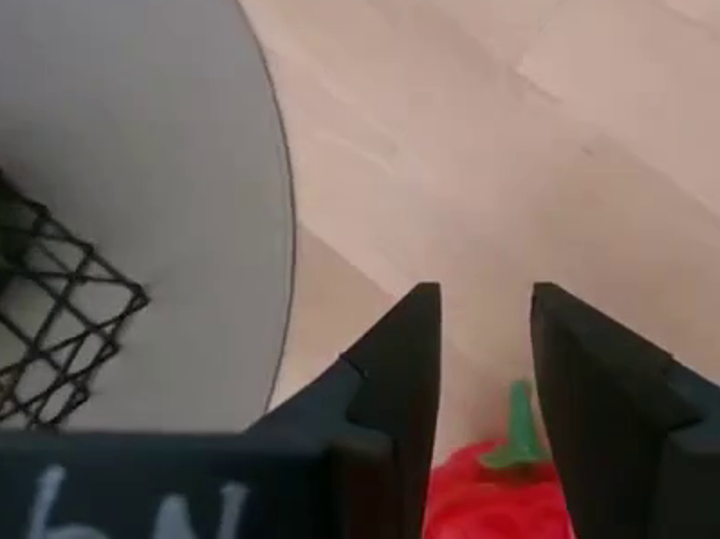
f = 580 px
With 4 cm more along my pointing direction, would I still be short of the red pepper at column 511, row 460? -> Yes.
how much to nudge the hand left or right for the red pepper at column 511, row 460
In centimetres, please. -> 1.6 cm right.
